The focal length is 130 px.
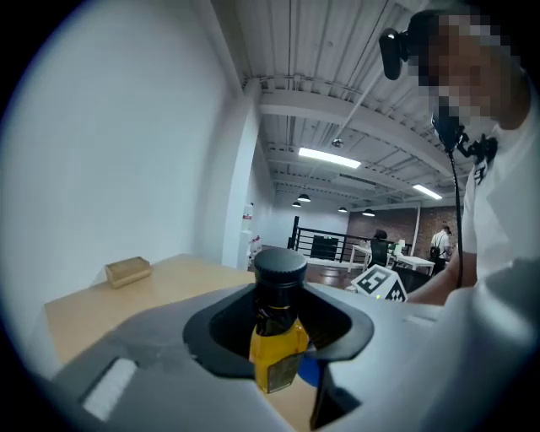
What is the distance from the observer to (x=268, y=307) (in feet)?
0.28

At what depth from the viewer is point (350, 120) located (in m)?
1.27

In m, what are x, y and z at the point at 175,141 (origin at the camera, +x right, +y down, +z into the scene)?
(-0.656, -0.524, 0.666)

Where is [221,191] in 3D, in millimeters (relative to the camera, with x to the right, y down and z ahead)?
(-508, -262, 1208)

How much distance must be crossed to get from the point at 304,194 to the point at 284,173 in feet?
3.36

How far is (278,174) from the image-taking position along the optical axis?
4404 millimetres

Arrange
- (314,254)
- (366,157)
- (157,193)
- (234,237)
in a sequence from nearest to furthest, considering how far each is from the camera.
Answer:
(157,193), (234,237), (366,157), (314,254)

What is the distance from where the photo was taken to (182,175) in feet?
2.70

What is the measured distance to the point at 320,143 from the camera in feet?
8.22

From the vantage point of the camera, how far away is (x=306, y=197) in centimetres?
425.8

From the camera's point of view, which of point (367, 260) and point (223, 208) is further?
point (367, 260)

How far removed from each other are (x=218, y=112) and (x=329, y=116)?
1376 mm

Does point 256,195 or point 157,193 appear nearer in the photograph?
point 157,193

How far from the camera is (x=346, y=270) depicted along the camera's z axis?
3054 mm

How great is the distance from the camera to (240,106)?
1185 millimetres

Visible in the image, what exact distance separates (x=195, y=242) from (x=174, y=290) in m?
0.68

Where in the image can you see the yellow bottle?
(277, 342)

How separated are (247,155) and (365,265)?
3.82m
